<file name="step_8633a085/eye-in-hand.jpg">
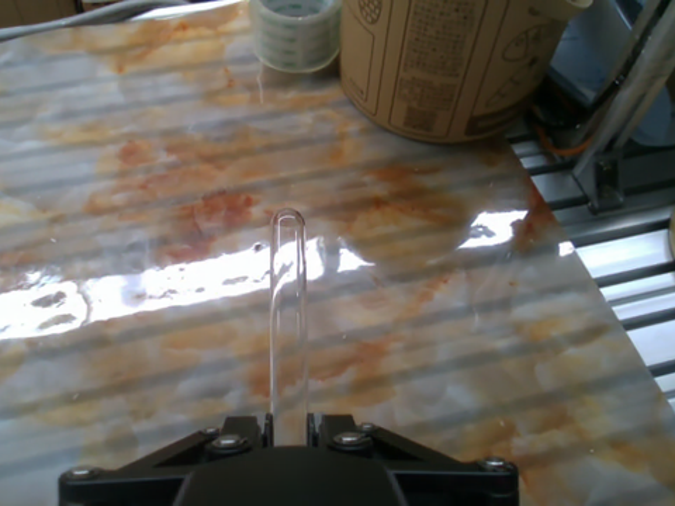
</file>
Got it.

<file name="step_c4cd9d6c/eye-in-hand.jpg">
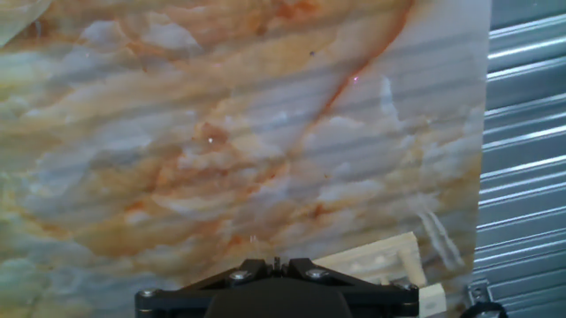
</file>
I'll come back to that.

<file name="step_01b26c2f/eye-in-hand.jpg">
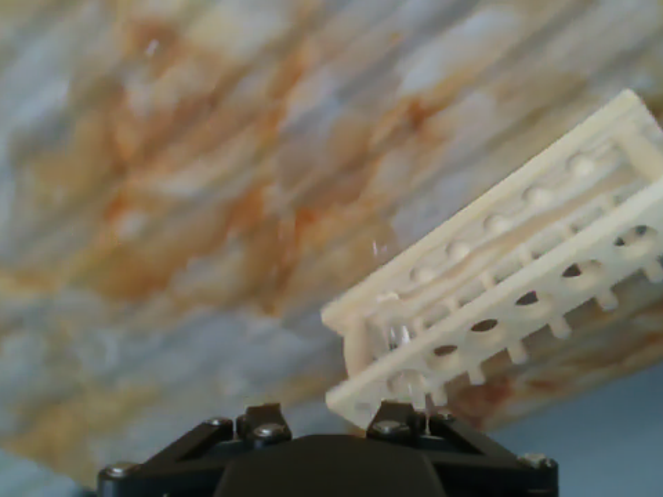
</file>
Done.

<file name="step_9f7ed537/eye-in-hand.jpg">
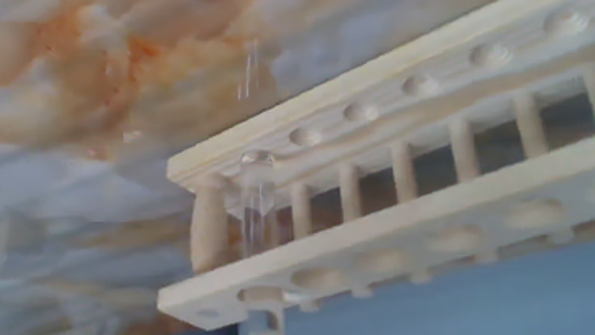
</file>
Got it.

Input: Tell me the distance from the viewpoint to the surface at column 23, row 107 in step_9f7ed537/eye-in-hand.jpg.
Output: 333 millimeters.
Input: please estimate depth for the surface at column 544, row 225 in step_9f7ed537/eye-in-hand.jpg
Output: 269 millimeters.
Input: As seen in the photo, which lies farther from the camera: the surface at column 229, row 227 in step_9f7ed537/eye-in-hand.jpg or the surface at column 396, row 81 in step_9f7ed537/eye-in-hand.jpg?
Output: The surface at column 229, row 227 in step_9f7ed537/eye-in-hand.jpg.
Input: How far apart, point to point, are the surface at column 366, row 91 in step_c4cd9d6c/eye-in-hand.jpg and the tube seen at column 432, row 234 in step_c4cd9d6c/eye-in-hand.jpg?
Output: 213 millimeters.
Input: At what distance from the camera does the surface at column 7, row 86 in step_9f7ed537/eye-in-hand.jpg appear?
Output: 319 millimeters.
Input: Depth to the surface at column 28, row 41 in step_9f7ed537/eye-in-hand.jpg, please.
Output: 295 millimeters.
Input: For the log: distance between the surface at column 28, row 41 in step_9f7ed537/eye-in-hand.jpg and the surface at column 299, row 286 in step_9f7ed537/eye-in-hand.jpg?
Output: 151 millimeters.
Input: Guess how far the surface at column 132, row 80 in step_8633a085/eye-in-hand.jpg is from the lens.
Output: 624 millimeters.
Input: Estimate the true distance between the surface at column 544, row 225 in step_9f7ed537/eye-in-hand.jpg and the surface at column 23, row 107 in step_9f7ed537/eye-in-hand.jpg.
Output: 225 millimeters.
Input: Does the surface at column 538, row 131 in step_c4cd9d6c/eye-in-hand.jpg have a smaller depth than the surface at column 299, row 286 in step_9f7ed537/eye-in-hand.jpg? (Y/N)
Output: N.
